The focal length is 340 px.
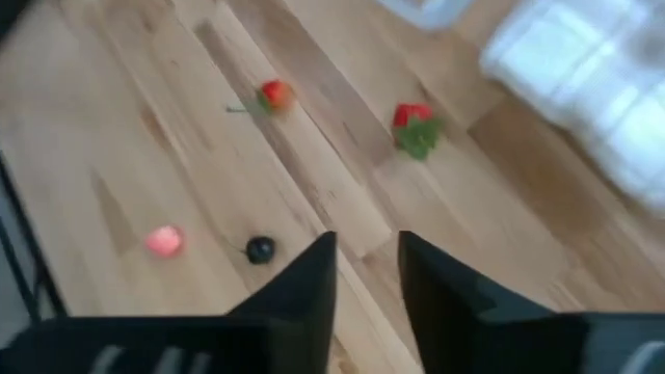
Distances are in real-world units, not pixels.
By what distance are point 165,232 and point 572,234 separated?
13.21 inches

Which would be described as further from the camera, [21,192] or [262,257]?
[21,192]

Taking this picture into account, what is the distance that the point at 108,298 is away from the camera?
0.36 meters

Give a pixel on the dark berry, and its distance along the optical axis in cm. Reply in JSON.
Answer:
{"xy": [260, 249], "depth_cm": 28.0}

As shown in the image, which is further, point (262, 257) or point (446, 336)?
point (262, 257)

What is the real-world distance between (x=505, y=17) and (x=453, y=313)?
0.825 ft

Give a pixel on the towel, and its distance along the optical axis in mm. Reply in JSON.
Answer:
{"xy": [592, 72], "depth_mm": 192}

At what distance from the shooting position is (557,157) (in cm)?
22.8

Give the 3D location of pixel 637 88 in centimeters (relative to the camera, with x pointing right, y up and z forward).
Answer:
(16.6, 5.6, 18.7)

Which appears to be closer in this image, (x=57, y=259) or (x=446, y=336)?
(x=446, y=336)

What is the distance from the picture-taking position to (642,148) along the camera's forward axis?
183 mm

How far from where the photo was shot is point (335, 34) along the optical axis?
0.29 metres

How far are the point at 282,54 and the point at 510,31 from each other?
0.19 meters

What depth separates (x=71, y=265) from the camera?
383 millimetres

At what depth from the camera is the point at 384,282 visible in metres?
0.26

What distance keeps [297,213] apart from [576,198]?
8.14 inches

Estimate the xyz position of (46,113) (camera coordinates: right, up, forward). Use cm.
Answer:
(-36.3, 9.2, 41.0)

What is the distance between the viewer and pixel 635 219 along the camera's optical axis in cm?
21.3

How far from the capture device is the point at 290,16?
0.30 m
